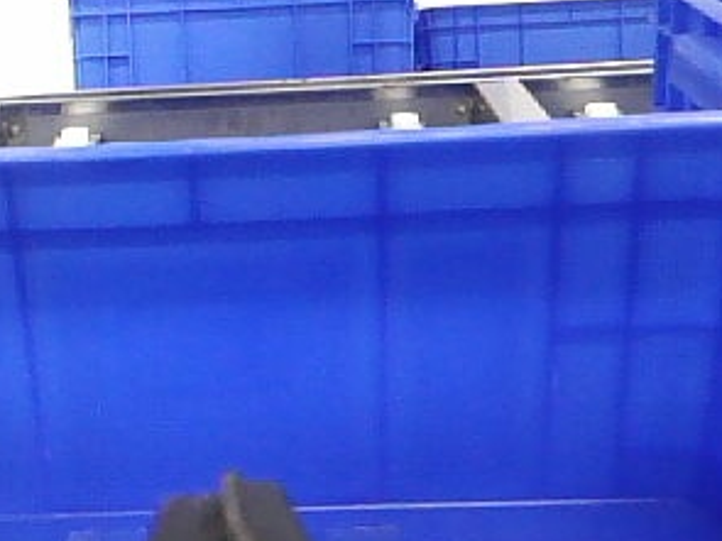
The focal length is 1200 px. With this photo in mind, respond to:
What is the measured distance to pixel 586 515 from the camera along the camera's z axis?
0.504 m

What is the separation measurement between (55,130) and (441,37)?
0.900m

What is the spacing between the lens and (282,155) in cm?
44.2

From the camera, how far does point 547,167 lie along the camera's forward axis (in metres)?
0.456

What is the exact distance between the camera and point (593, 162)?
1.500 feet

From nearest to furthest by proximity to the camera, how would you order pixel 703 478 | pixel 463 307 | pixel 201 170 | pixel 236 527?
1. pixel 236 527
2. pixel 201 170
3. pixel 463 307
4. pixel 703 478

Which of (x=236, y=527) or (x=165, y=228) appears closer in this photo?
(x=236, y=527)

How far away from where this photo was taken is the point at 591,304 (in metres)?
0.478

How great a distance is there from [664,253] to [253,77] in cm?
107.9

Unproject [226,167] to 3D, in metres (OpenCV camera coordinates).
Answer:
(-0.049, -0.038, 0.441)

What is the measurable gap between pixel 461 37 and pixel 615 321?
144.1 cm

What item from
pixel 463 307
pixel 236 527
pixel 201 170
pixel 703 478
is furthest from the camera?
pixel 703 478

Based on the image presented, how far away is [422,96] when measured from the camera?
1.141m

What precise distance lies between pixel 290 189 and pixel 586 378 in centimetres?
14.1

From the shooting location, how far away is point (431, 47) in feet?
6.144

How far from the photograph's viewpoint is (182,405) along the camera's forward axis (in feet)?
1.564

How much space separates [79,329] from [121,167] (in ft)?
0.224

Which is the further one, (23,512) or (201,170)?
(23,512)

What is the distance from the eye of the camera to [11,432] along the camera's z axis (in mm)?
476

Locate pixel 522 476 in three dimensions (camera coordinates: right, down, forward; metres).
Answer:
(0.064, 0.083, 0.504)

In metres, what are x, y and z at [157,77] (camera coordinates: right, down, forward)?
(-0.253, -0.242, 1.486)

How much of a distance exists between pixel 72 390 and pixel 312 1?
3.587ft
